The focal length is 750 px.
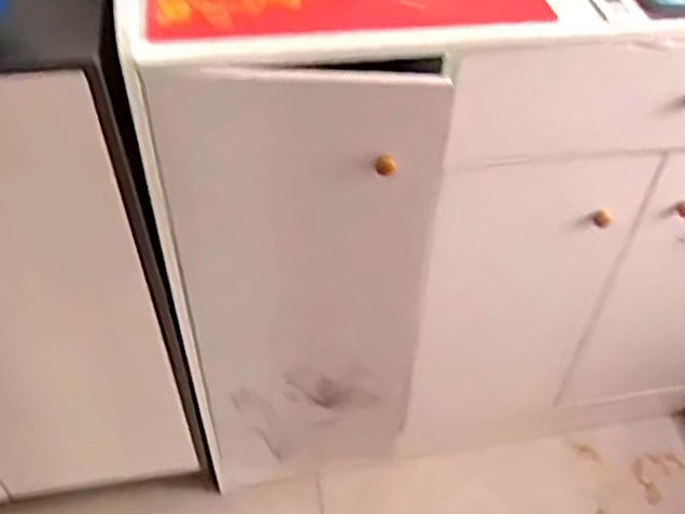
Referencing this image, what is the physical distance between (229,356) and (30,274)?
1.006 ft

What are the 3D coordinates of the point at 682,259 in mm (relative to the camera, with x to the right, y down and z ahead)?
(564, 4, 1195)

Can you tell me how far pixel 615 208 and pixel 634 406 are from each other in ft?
2.04

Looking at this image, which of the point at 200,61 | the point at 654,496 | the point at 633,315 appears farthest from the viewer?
the point at 654,496

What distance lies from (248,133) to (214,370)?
38.0cm

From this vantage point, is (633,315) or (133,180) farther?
(633,315)

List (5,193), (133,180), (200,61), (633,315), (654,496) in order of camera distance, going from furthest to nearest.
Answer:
(654,496), (633,315), (5,193), (133,180), (200,61)

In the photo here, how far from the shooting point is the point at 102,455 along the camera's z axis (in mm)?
1328

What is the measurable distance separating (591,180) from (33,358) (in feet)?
2.96

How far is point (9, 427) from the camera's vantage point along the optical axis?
127.1cm

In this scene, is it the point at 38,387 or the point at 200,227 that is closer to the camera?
the point at 200,227

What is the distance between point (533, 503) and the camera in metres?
1.46

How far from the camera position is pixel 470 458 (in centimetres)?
146.9

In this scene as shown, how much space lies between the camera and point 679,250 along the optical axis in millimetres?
1174

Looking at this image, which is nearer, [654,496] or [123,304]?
[123,304]

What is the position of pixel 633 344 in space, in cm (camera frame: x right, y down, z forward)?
(57.4, 17.2, 143.3)

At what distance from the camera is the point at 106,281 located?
1143 mm

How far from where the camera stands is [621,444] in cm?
161.4

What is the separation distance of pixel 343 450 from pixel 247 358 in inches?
14.70

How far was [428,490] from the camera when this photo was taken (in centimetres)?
143.8

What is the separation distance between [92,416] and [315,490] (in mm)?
417

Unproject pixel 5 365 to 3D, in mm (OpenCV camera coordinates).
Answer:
(-512, 165, 1215)

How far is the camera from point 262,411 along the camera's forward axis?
1.22 m
